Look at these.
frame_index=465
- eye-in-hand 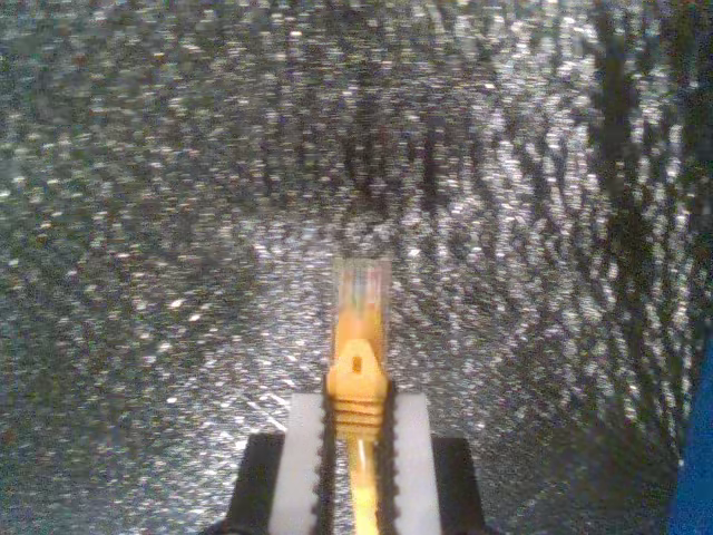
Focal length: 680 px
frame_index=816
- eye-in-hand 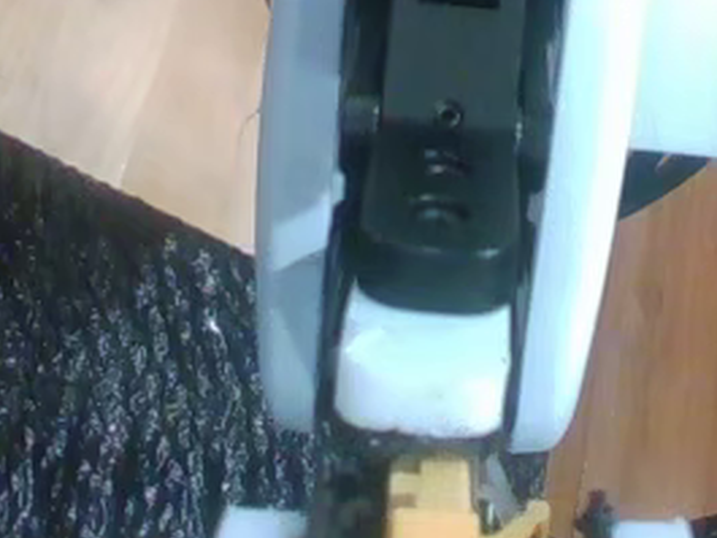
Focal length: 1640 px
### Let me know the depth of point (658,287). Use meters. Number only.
1.992

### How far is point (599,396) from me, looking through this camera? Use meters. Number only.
1.883

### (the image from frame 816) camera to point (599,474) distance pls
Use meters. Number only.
1.853

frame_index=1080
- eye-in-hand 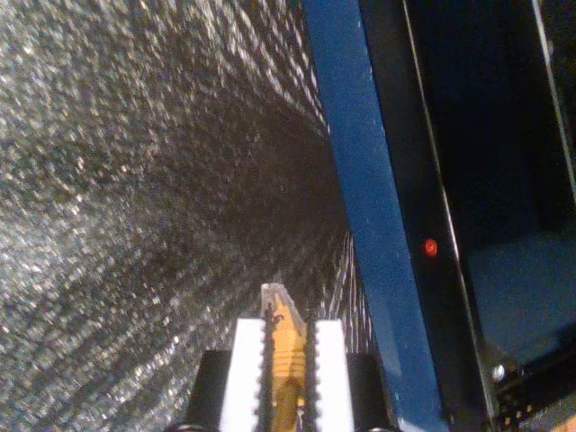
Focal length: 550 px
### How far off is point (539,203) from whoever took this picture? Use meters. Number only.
0.430

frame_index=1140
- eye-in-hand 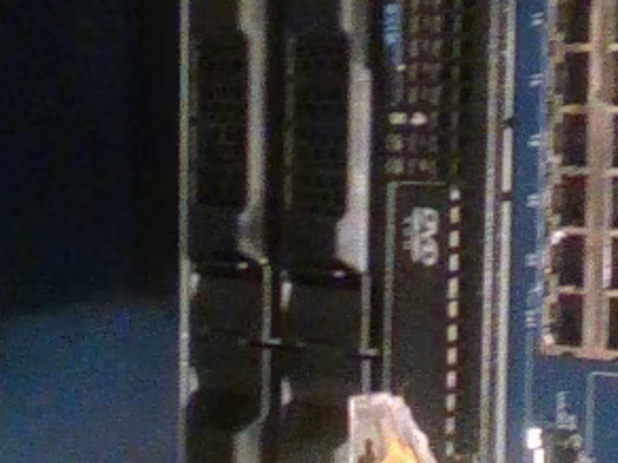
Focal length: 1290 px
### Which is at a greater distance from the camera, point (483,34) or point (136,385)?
point (136,385)

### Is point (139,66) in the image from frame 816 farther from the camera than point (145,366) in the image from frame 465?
Yes.

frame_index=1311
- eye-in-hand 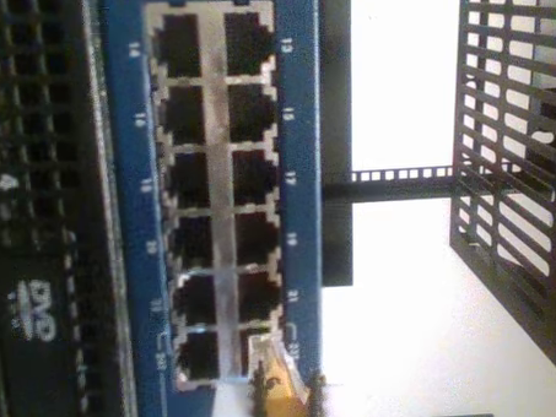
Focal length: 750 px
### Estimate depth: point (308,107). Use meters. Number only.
0.159

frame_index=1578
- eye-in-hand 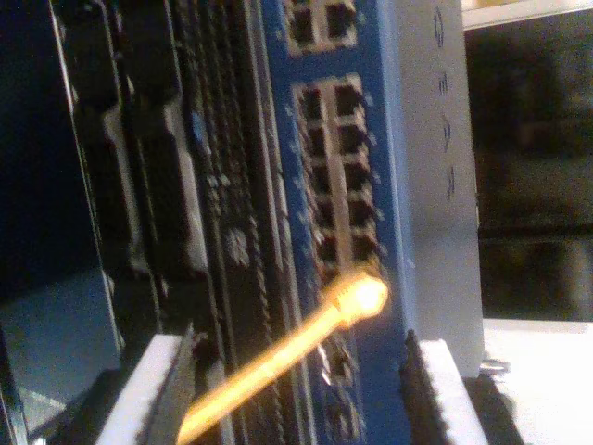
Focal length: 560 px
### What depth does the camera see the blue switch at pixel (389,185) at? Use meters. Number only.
0.202

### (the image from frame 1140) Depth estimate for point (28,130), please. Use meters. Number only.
0.441

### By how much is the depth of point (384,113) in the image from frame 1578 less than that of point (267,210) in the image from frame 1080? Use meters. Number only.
0.103

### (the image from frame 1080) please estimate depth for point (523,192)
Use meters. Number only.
0.420

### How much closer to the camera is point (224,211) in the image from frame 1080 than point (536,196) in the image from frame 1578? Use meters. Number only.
1.424

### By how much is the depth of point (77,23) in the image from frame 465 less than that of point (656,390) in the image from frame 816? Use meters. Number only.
1.709

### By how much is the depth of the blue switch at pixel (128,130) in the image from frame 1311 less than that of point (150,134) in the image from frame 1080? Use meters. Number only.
0.112

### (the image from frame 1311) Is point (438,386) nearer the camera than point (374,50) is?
No.

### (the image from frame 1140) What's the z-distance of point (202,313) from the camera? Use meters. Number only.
0.333

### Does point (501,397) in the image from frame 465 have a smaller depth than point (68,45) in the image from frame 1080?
No.

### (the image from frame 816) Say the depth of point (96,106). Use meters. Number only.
0.659

